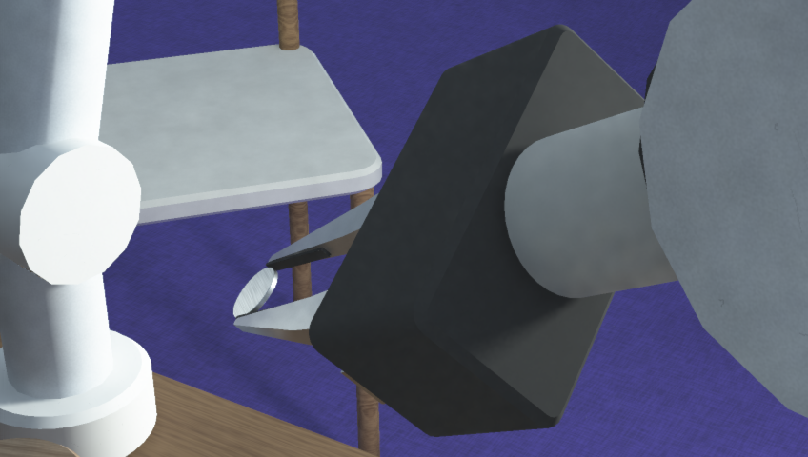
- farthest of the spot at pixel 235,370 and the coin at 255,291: The spot at pixel 235,370
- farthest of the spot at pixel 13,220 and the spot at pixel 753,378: The spot at pixel 753,378
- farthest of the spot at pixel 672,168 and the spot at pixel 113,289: The spot at pixel 113,289
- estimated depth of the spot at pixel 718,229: 31.4 centimeters
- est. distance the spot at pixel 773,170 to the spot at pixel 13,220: 40.3 centimeters
